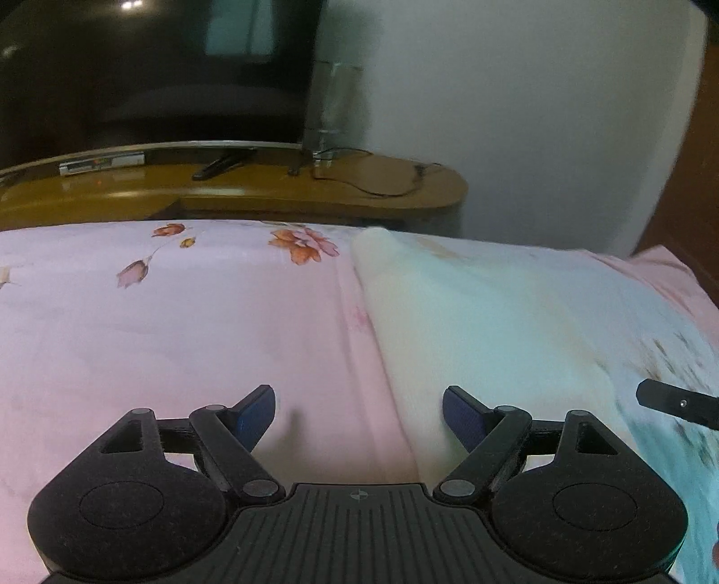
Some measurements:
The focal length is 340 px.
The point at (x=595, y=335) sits 0.293 meters from the camera.
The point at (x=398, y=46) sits 0.725 meters from the camera.
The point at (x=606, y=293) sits 0.376 meters from the camera.
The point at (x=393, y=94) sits 0.824 meters from the camera.
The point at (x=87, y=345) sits 0.163 meters from the camera.
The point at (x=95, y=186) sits 0.537 meters from the camera.
